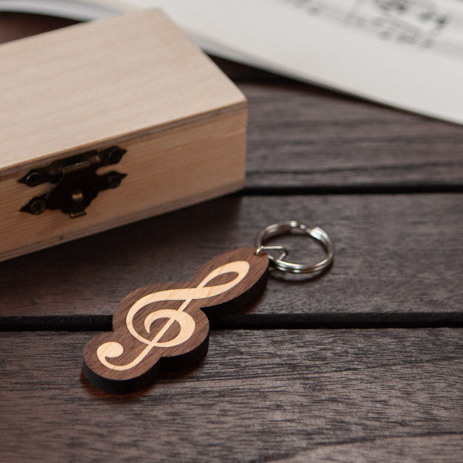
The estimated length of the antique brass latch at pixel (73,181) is 32 millimetres.
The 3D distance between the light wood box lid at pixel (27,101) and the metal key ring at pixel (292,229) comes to 82 millimetres.
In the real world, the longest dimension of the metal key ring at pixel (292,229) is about 21 millimetres.
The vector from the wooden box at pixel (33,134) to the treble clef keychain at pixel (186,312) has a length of 62 millimetres.
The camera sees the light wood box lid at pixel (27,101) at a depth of 365 millimetres.
